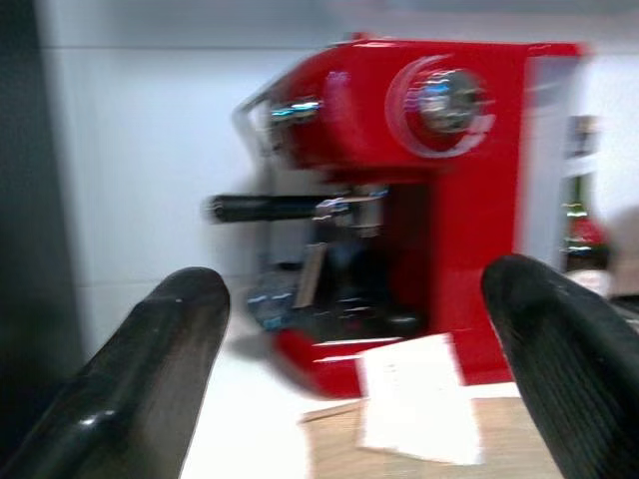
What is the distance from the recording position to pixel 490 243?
1.081 ft

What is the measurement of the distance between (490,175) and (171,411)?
0.306 meters

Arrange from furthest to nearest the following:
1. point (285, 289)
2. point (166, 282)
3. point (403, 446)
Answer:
1. point (285, 289)
2. point (403, 446)
3. point (166, 282)

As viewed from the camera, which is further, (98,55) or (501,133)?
(98,55)

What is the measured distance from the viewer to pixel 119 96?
0.473 meters

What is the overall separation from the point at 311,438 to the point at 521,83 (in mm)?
310

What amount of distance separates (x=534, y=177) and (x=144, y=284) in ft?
1.489

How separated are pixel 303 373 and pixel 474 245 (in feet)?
0.569

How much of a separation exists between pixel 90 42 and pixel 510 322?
21.44 inches

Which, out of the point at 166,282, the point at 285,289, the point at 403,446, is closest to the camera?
the point at 166,282

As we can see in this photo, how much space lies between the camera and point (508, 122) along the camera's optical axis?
0.307 metres

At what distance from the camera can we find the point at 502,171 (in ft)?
1.042

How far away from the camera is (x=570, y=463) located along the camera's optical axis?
6.9 centimetres

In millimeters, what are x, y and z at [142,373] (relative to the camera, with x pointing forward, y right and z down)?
(60, -27, 20)

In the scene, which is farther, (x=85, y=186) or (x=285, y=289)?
(x=85, y=186)

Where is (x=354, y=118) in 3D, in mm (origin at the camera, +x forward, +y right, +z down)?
(287, 22, -88)

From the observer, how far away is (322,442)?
295 mm

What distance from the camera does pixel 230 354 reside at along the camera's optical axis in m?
0.424

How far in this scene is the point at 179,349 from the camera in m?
0.069

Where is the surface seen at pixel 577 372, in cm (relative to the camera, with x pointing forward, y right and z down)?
(6.5, 4.1, 2.1)

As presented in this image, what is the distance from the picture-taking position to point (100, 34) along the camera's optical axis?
0.460 meters

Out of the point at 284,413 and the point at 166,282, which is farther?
the point at 284,413

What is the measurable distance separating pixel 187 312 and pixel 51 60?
52.7 cm
